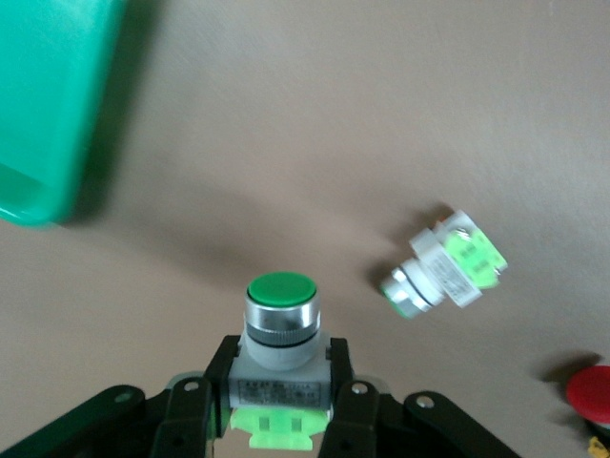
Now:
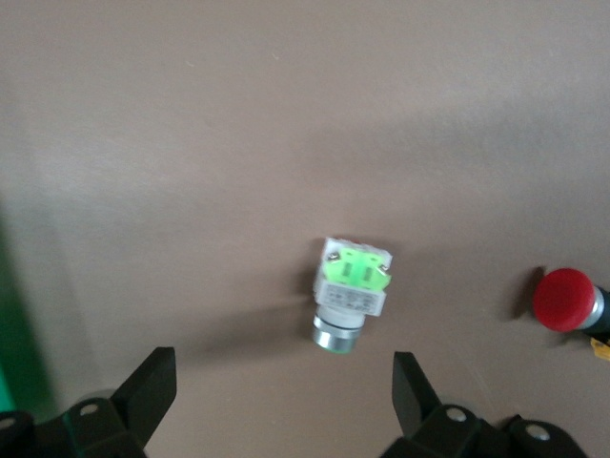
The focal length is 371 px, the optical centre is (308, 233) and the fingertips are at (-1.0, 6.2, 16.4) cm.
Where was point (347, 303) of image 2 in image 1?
[444, 278]
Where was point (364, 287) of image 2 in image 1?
[468, 276]
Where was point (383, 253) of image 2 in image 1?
[503, 258]
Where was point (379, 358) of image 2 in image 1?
[419, 339]
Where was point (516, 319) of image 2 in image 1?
[543, 381]
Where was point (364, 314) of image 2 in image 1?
[448, 297]
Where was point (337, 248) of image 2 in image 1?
[472, 228]
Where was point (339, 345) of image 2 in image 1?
[406, 308]
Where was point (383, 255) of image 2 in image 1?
[504, 260]
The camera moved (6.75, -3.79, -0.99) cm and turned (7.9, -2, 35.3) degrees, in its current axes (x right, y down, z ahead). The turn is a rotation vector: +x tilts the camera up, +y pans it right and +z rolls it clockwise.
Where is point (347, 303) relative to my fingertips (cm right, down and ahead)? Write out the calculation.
In image 1: (444, 278)
Lens distortion: small
With the camera's turn undone = (444, 278) rotated by (-7.9, 2, -35.3) degrees = (476, 235)
Disparity in x = 476 − 347 = 129 px
Pixels from centre = 476 − 308 = 168 px
Depth = (focal length × move right − pixels from centre × move ahead) ÷ disparity = (371 × 6.75 − 168 × (-0.99)) ÷ 129 = (2504.25 − (-166.32)) ÷ 129 = 2670.57 ÷ 129 = 20.7 cm
Right of the camera = (x − centre x) × depth ÷ focal length = (347 − 308) × 20.7 ÷ 371 = 2.2 cm
Down from the camera = (y − centre y) × depth ÷ focal length = (303 − 233) × 20.7 ÷ 371 = 3.9 cm
Offset = (right, down, depth) − fingertips = (2.2, 3.9, 20.7) − (-1.0, 6.2, 16.4) = (3.2, -2.3, 4.3) cm
If I closed now, would that point be between the fingertips? no
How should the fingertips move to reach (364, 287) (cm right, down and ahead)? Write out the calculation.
In image 1: (468, 276)
Lens distortion: small
With the camera's turn undone = (468, 276) rotated by (-7.9, 2, -35.3) degrees = (495, 219)
Disparity in x = 495 − 364 = 131 px
Pixels from centre = 495 − 308 = 187 px
Depth = (focal length × move right − pixels from centre × move ahead) ÷ disparity = (371 × 6.75 − 187 × (-0.99)) ÷ 131 = (2504.25 − (-185.13)) ÷ 131 = 2689.38 ÷ 131 = 20.5 cm
Right of the camera = (x − centre x) × depth ÷ focal length = (364 − 308) × 20.5 ÷ 371 = 3.1 cm
Down from the camera = (y − centre y) × depth ÷ focal length = (287 − 233) × 20.5 ÷ 371 = 3.0 cm
Offset = (right, down, depth) − fingertips = (3.1, 3.0, 20.5) − (-1.0, 6.2, 16.4) = (4.1, -3.2, 4.1) cm
If I closed now, would that point be between the fingertips? no
